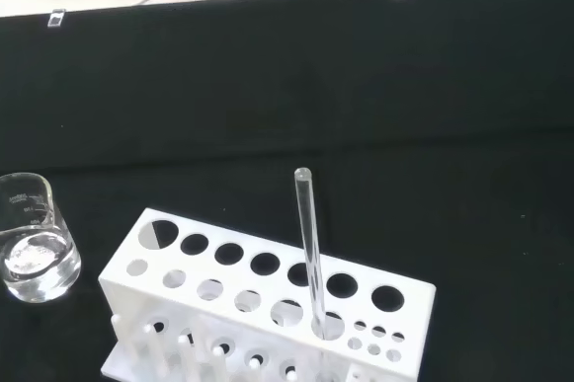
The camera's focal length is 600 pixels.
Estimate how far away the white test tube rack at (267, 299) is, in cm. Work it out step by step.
Physical size ≈ 23.5 cm
Opposite edges: (105, 295), (434, 295)
Size in pixels = 434 − 105 = 329 px
Depth = focal length × physical size ÷ size in pixels = 600 × 23.5 ÷ 329 = 42.9 cm
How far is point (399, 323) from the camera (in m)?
0.392
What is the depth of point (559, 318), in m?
0.485
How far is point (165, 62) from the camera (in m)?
0.786
